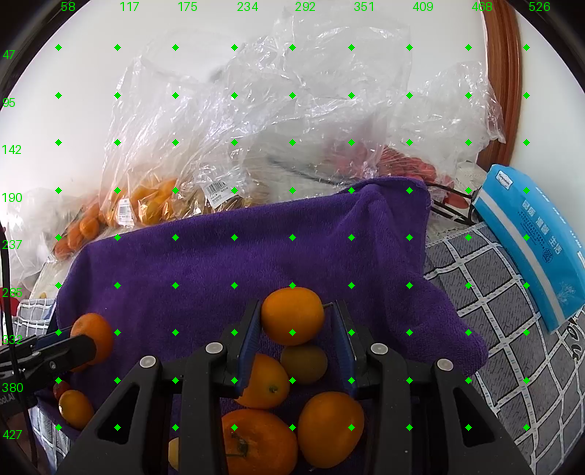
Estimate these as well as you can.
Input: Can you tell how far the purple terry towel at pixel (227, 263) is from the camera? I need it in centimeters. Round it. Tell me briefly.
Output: Looks like 18 cm.
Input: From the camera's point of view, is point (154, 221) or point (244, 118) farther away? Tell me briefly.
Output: The more distant is point (154, 221).
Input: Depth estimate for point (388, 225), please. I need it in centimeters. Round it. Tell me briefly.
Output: Somewhere near 15 cm.
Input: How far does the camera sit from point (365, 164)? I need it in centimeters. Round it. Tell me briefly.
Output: It's about 20 cm away.
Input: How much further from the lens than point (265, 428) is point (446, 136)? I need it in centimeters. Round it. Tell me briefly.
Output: About 15 cm.
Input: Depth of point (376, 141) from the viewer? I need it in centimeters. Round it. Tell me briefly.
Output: Around 18 cm.
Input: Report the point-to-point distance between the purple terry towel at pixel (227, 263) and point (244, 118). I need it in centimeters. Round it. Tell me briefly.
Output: approx 13 cm
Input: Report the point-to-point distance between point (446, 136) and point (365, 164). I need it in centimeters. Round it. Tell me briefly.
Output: About 15 cm apart.
